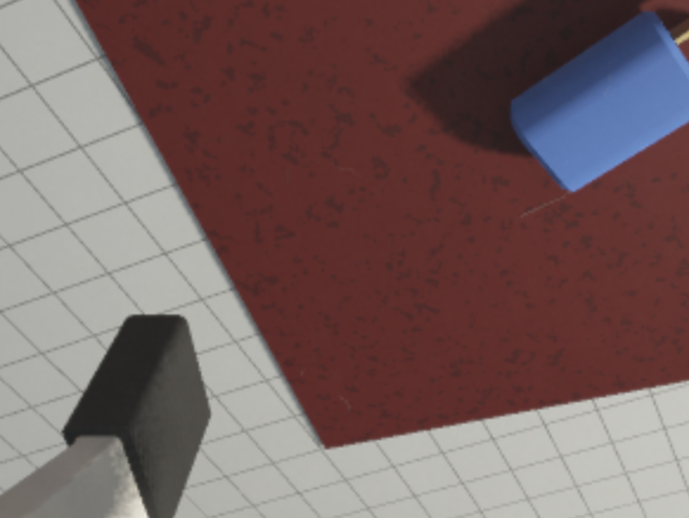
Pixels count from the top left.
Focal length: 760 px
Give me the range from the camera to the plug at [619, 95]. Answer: 0.189m.
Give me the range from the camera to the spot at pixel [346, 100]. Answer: 0.222m.
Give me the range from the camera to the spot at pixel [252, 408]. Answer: 0.314m.
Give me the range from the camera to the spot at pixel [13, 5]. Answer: 0.217m.
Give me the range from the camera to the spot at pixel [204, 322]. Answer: 0.287m.
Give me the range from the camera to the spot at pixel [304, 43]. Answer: 0.212m.
